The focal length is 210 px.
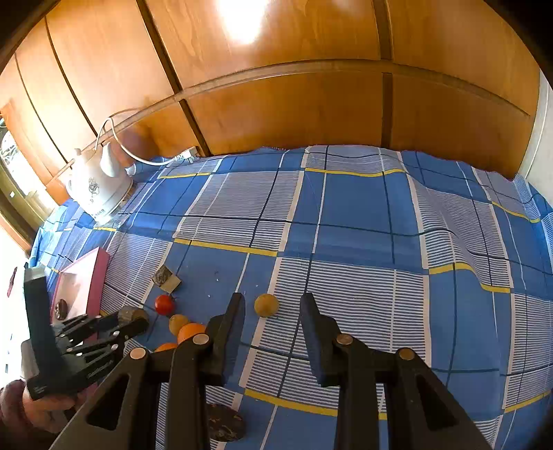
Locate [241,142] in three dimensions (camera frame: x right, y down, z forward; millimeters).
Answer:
(-64, -208, 408)

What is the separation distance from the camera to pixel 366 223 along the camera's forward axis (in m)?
0.242

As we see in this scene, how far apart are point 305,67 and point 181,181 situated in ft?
1.036

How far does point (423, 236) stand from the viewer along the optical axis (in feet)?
0.670

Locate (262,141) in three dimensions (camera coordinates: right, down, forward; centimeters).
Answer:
(-2.0, -20.2, 39.7)

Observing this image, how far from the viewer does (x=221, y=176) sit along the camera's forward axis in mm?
364

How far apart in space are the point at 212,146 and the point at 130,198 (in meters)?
0.235

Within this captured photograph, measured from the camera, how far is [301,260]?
23.4cm

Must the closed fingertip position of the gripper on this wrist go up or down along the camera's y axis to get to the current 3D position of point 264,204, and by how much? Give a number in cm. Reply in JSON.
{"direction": "up", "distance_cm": 8.9}

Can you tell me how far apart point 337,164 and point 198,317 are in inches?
11.75

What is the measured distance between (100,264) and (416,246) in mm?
479

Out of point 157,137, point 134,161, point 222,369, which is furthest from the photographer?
point 134,161

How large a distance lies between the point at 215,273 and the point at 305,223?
128 millimetres

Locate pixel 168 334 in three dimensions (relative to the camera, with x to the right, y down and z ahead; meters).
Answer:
(-0.123, 0.110, 0.213)

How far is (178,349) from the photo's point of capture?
6.8cm

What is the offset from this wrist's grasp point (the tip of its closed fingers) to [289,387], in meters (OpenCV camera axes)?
(0.015, 0.095, 0.030)

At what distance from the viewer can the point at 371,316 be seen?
18.1 cm

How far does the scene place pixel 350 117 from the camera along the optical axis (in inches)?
12.09

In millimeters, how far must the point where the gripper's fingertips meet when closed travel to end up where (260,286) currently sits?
101

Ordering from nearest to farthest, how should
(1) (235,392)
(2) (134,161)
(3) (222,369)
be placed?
(3) (222,369)
(1) (235,392)
(2) (134,161)

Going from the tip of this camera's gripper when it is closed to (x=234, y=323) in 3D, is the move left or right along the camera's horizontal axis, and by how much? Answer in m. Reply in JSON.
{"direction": "left", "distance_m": 0.018}

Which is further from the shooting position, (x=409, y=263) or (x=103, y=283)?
(x=103, y=283)

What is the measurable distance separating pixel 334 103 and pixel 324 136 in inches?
2.82

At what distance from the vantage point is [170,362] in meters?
0.066

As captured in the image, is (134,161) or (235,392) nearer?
(235,392)

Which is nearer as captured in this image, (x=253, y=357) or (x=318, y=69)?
(x=253, y=357)

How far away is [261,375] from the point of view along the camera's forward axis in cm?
17.2
